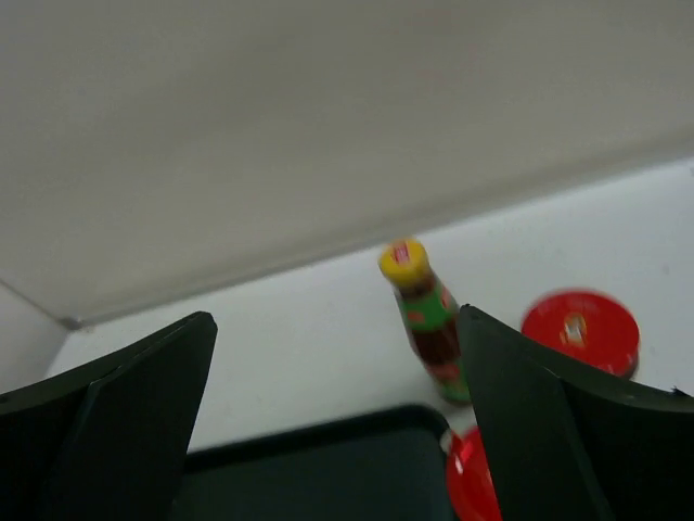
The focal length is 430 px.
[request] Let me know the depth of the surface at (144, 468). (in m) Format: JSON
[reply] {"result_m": 0.098}
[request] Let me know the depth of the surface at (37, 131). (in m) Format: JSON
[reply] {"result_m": 0.515}
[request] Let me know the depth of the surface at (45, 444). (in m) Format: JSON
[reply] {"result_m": 0.067}
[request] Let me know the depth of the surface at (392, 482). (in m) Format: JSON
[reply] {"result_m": 0.375}
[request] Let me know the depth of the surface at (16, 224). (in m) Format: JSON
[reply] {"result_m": 0.641}
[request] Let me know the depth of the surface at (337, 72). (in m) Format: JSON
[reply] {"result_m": 0.442}
